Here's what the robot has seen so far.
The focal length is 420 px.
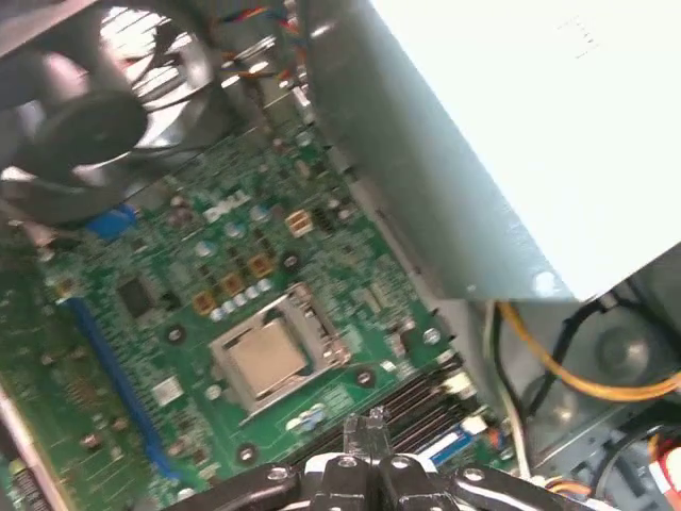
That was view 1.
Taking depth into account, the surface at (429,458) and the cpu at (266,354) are 9.8 centimeters apart.
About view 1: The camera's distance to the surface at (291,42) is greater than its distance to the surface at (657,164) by 9.6 centimeters.
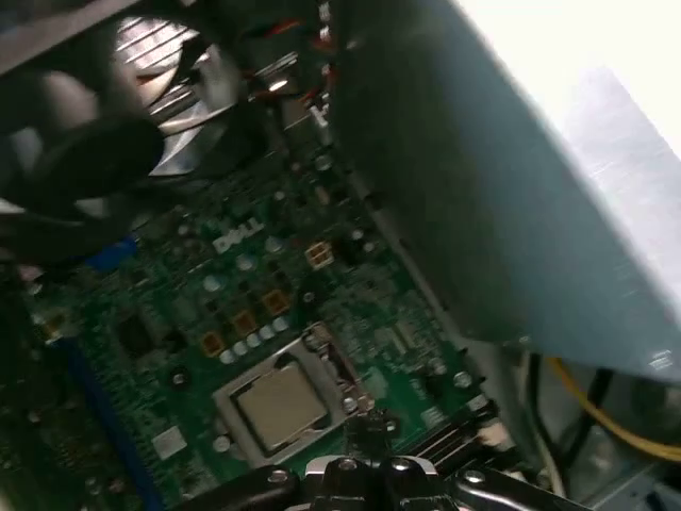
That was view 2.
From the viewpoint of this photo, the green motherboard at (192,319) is 21.4 centimeters away.
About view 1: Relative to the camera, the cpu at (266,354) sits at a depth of 22.7 centimeters.
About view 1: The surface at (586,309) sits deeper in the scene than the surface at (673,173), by 14.7 centimeters.
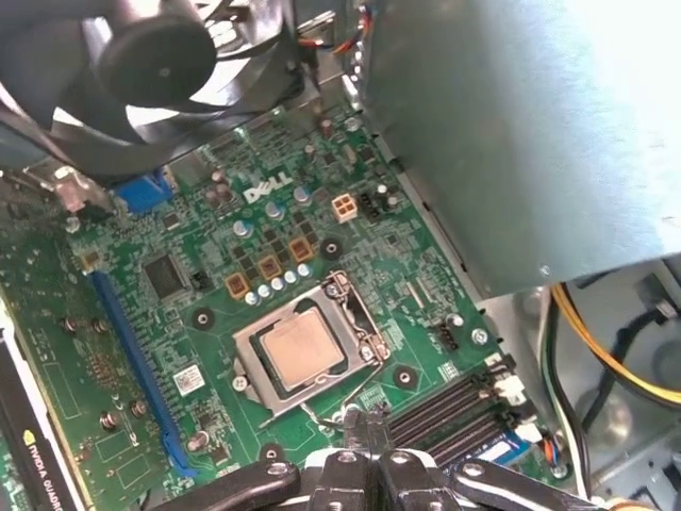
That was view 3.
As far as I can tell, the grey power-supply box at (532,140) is 12.5 centimeters from the camera.
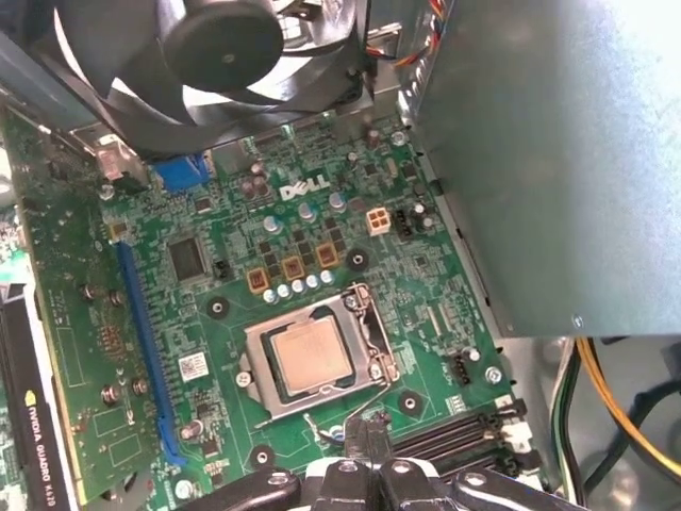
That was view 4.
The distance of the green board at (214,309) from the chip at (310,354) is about 5.5 centimeters.
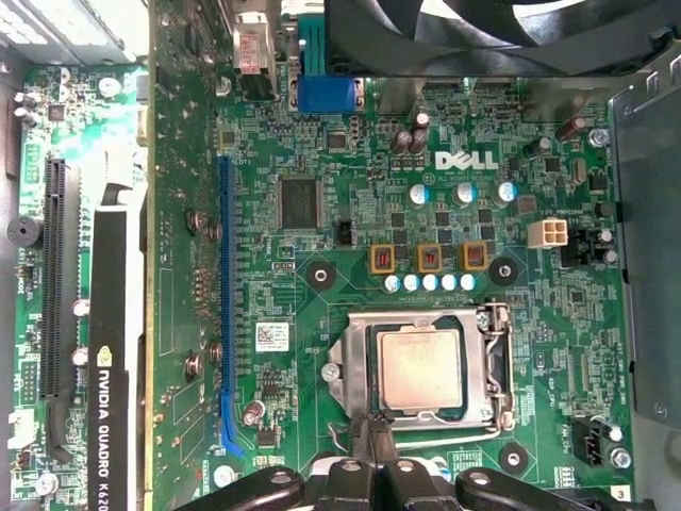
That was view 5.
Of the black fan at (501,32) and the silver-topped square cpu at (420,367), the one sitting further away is the silver-topped square cpu.
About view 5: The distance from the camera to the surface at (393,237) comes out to 17.3 centimeters.
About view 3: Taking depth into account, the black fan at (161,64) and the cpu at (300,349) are 13.7 centimeters apart.
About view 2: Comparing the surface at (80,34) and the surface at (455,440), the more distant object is the surface at (455,440).
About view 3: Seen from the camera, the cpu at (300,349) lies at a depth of 20.9 centimeters.
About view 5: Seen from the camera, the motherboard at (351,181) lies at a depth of 17.4 centimeters.
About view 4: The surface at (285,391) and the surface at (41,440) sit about 9.8 centimeters from each other.
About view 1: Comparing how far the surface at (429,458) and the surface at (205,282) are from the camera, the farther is the surface at (205,282).
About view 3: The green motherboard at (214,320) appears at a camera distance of 21.7 centimeters.
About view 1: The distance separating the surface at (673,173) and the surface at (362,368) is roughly 17.0 centimeters.
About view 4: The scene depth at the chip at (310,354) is 20.5 centimeters.
